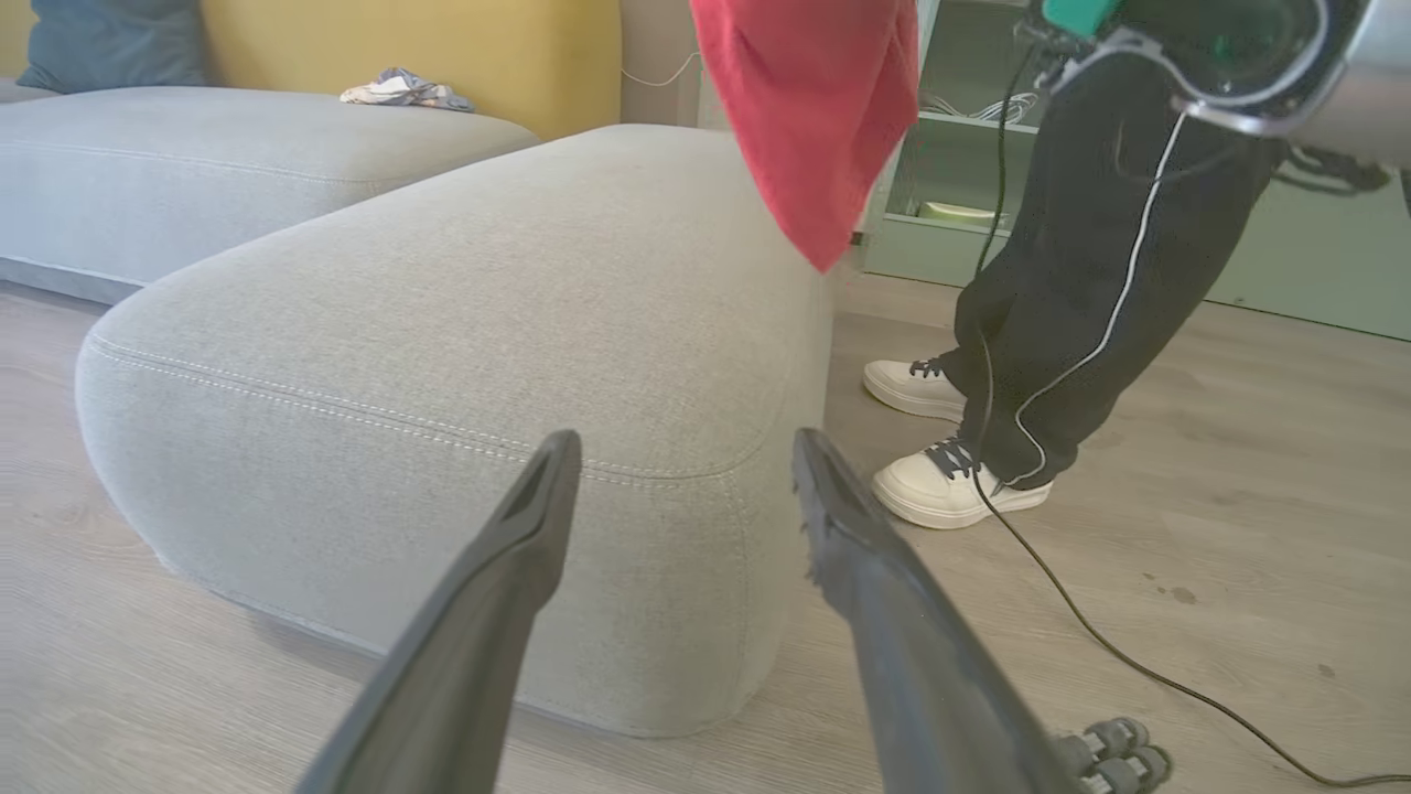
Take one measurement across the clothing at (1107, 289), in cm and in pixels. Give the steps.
True size ≈ 20.8 cm
Opposite edges: (1011, 235), (1177, 329)
Size in the image = √((1177 - 1011)² + (329 - 235)²) = 191 px
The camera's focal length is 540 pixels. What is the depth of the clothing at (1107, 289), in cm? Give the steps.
Distance from the camera = focal length × true size / size in the image = 540 × 20.8 / 191 = 58.8 cm
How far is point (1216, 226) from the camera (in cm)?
47.7
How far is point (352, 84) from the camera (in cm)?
114.2
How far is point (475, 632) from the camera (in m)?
0.07
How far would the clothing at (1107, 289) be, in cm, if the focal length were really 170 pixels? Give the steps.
Distance from the camera = focal length × true size / size in the image = 170 × 20.8 / 191 = 18.5 cm
